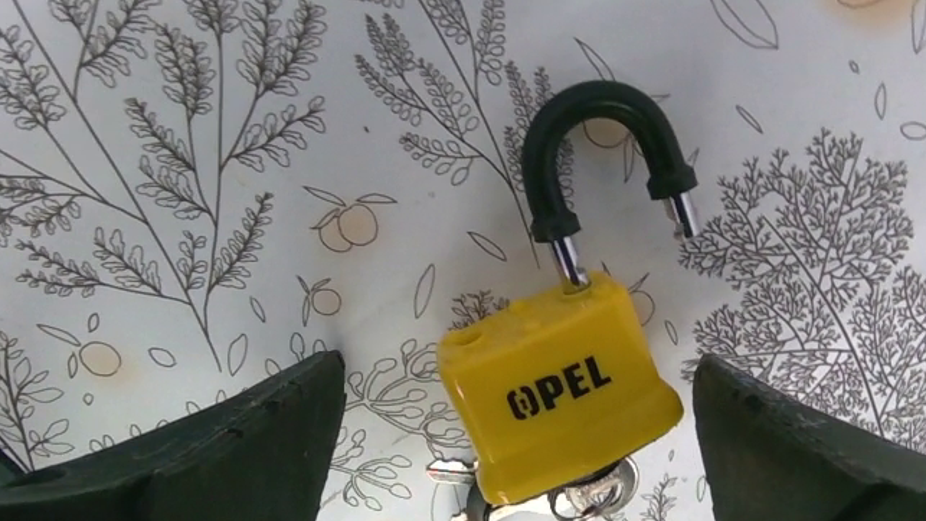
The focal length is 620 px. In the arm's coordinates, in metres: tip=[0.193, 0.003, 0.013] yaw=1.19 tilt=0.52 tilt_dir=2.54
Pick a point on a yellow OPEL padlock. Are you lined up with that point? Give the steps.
Yellow OPEL padlock: at (562, 397)
Spot straight below the gripper: (512, 366)
Gap right in the image ≈ 0.008 m
Gap up in the image ≈ 0.003 m
Image right, in the arm's axes = (cos(yaw), sin(yaw)) = (cos(1.19), sin(1.19)) = (0.372, 0.928)
Image up, in the arm's axes = (-sin(yaw), cos(yaw)) = (-0.928, 0.372)
Move = gap right · image right + gap up · image up = 0.008 · (0.372, 0.928) + 0.003 · (-0.928, 0.372) = (0.000, 0.009) m
New position = tip + move = (0.193, 0.003) + (0.000, 0.009) = (0.193, 0.012) m
Distance to move = √(0.000² + 0.009²) = 0.009 m
Lined up (within 0.02 m)? 0.009 < 0.02, so yes
